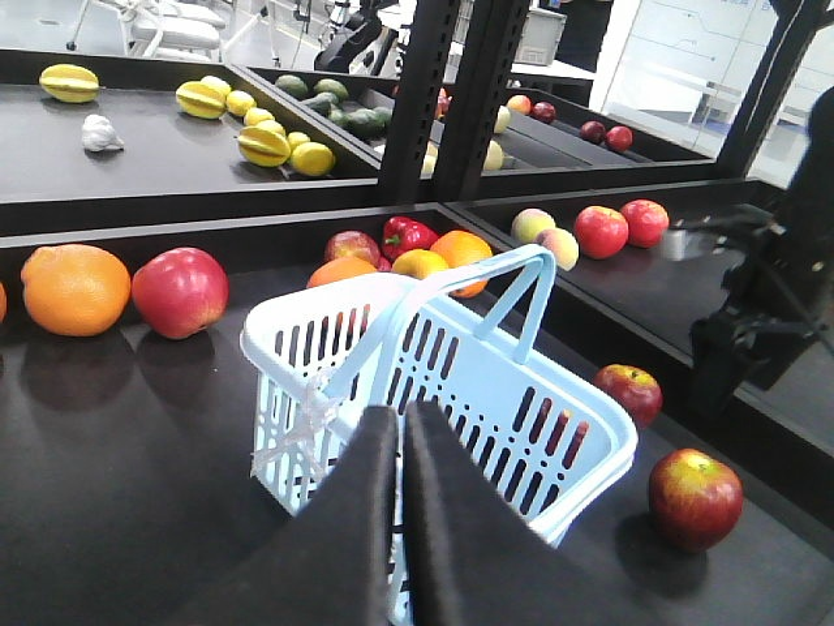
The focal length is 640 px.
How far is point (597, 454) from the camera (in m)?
0.48
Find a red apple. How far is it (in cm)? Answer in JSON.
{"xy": [696, 494], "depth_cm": 55.0}
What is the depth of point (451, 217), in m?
1.02
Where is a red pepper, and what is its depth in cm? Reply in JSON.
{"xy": [404, 234], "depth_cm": 94.2}
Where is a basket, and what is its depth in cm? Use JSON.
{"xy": [388, 339], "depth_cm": 38.0}
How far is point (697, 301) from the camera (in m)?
1.09
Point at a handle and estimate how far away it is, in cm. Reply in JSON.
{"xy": [531, 257], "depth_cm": 45.7}
